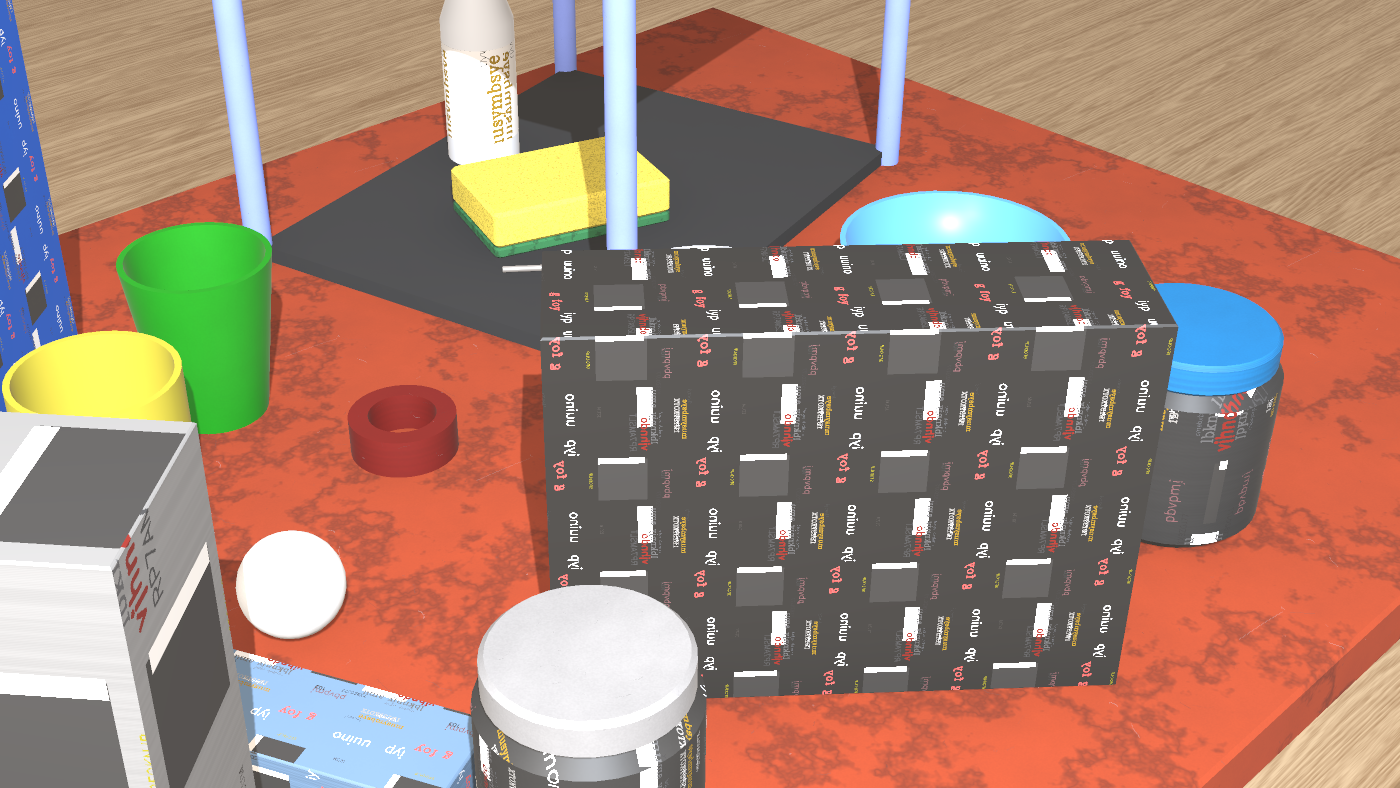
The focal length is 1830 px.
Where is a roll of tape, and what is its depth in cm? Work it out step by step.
Position in the image: (403, 446)
Opposite edges: (349, 435), (457, 427)
Size in pixels = sqrt((457 - 349)^2 + (435 - 427)^2) = 108 px
Real size ≈ 5.0 cm
Depth = focal length * real size / size in pixels = 1830 * 5.0 / 108 = 84.7 cm
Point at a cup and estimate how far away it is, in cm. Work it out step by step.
Position in the image: (207, 318)
Opposite edges: (136, 328), (270, 328)
Size in pixels = 270 - 136 = 134 px
Real size ≈ 6.0 cm
Depth = focal length * real size / size in pixels = 1830 * 6.0 / 134 = 81.9 cm
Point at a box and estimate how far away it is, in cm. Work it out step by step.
Position in the image: (860, 454)
Opposite edges: (546, 475), (1153, 464)
Size in pixels = sqrt((1153 - 546)^2 + (475 - 464)^2) = 607 px
Real size ≈ 22.2 cm
Depth = focal length * real size / size in pixels = 1830 * 22.2 / 607 = 66.9 cm
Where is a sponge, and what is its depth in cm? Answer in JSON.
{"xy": [548, 197], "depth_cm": 101.1}
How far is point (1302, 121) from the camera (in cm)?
326.1
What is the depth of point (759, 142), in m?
1.141
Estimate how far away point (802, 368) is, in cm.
64.0
